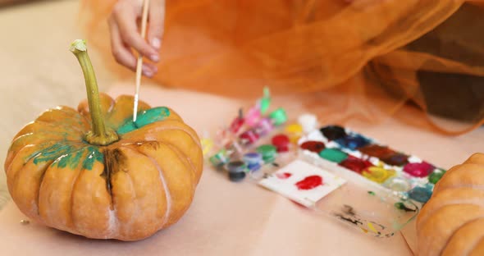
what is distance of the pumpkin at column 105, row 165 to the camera About 81.2 centimeters.
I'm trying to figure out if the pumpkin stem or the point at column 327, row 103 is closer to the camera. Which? the pumpkin stem
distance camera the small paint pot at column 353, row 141 102.0 centimeters or so.
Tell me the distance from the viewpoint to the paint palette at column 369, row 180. It's about 95.3 centimeters away.
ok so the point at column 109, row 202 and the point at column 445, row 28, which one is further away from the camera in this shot the point at column 445, row 28
